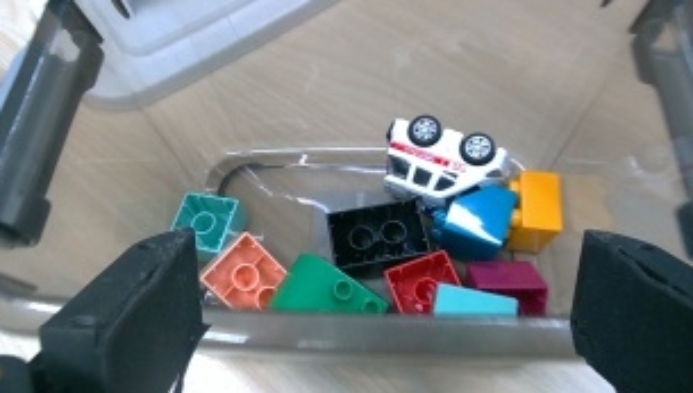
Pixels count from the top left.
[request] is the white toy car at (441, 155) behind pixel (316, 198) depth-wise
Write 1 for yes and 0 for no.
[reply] 0
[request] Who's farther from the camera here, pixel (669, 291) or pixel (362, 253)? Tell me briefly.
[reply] I think pixel (362, 253).
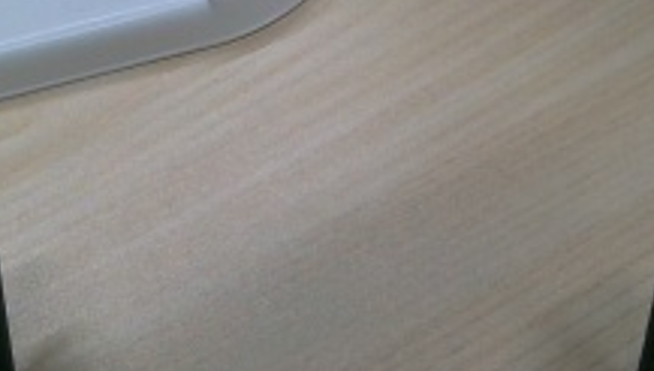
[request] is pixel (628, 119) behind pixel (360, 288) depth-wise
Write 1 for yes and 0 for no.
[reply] 1
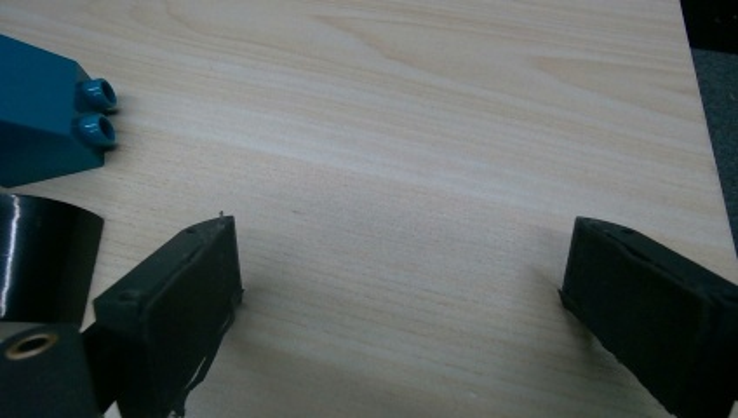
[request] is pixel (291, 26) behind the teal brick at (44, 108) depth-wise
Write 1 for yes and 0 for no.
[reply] 1
